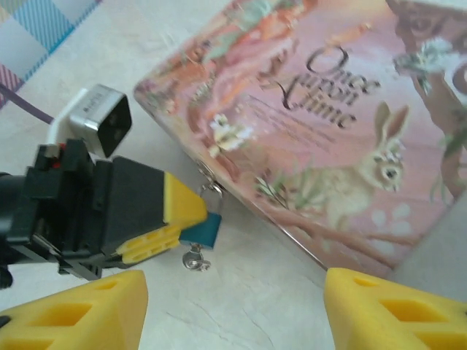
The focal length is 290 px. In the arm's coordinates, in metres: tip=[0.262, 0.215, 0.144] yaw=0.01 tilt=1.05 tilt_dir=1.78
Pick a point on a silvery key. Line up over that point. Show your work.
Silvery key: pixel (195, 258)
Where the gripper would land: (298, 320)
Error right in the picture ≈ -0.082 m
Error up in the picture ≈ 0.053 m
Picture right, in the arm's axes = (cos(yaw), sin(yaw)) = (cos(0.01), sin(0.01)) = (1.000, 0.010)
Picture up, in the arm's axes = (-sin(yaw), cos(yaw)) = (-0.010, 1.000)
Move = error right × picture right + error up × picture up = -0.082 × (1.000, 0.010) + 0.053 × (-0.010, 1.000) = (-0.083, 0.052) m
Goal = tip + move = (0.262, 0.215) + (-0.083, 0.052) = (0.179, 0.267) m
Distance to move = √((-0.083)² + 0.052²) = 0.098 m
Already lined up (within 0.02 m)? 0.098 ≥ 0.02, so no
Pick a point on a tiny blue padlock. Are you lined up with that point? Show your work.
Tiny blue padlock: pixel (202, 232)
Where the gripper would land: (298, 320)
Error right in the picture ≈ -0.055 m
Error up in the picture ≈ 0.058 m
Picture right, in the arm's axes = (cos(yaw), sin(yaw)) = (cos(0.01), sin(0.01)) = (1.000, 0.010)
Picture up, in the arm's axes = (-sin(yaw), cos(yaw)) = (-0.010, 1.000)
Move = error right × picture right + error up × picture up = -0.055 × (1.000, 0.010) + 0.058 × (-0.010, 1.000) = (-0.056, 0.057) m
Goal = tip + move = (0.262, 0.215) + (-0.056, 0.057) = (0.206, 0.272) m
Distance to move = √((-0.056)² + 0.057²) = 0.080 m
Lined up (within 0.02 m)? 0.080 ≥ 0.02, so no
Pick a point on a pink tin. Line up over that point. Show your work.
Pink tin: pixel (314, 145)
Where the gripper would land: (298, 320)
Error right in the picture ≈ 0.034 m
Error up in the picture ≈ 0.084 m
Picture right, in the arm's axes = (cos(yaw), sin(yaw)) = (cos(0.01), sin(0.01)) = (1.000, 0.010)
Picture up, in the arm's axes = (-sin(yaw), cos(yaw)) = (-0.010, 1.000)
Move = error right × picture right + error up × picture up = 0.034 × (1.000, 0.010) + 0.084 × (-0.010, 1.000) = (0.033, 0.084) m
Goal = tip + move = (0.262, 0.215) + (0.033, 0.084) = (0.295, 0.299) m
Distance to move = √(0.033² + 0.084²) = 0.090 m
Already lined up (within 0.02 m)? 0.090 ≥ 0.02, so no
